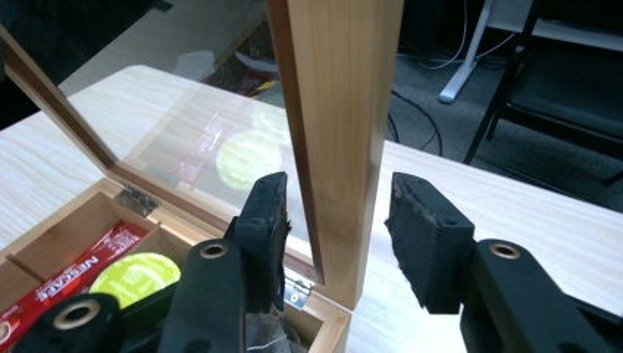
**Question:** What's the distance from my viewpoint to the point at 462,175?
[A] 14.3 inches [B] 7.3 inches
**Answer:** [A] 14.3 inches

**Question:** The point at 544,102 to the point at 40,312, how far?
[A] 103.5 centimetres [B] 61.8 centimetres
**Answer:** [A] 103.5 centimetres

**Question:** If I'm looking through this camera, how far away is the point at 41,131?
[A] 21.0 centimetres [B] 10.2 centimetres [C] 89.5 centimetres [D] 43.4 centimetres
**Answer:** [D] 43.4 centimetres

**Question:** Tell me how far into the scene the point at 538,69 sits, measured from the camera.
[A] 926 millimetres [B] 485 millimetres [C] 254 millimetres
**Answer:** [A] 926 millimetres

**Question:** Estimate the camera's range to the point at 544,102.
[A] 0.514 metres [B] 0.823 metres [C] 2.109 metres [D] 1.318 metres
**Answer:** [B] 0.823 metres

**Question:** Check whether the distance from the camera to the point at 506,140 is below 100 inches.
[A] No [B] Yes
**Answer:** [B] Yes

